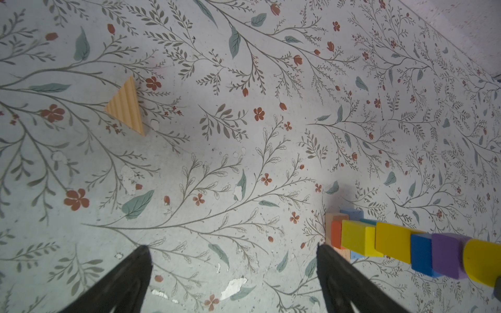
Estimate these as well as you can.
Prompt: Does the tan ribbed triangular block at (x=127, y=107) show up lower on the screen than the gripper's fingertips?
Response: No.

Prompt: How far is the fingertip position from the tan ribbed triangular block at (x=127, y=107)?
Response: About 0.157 metres.

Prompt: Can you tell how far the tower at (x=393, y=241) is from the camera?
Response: About 0.179 metres.

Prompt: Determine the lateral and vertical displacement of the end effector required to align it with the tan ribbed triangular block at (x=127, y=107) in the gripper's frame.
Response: 0.101 metres to the left / 0.050 metres up.

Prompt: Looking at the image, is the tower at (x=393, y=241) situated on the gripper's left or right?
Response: Right.

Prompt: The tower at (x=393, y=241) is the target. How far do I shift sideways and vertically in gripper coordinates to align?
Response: 0.162 metres to the right / 0.067 metres down.

